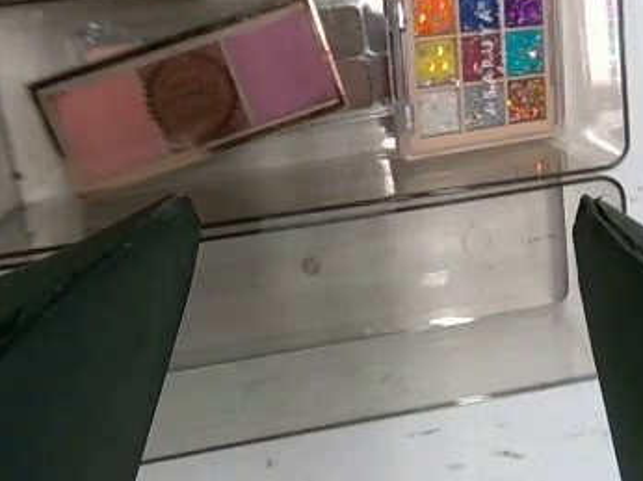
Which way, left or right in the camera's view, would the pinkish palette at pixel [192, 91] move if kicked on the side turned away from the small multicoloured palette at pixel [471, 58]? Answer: right
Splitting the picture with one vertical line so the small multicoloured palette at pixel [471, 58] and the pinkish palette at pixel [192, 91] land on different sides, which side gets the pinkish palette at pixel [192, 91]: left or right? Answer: left
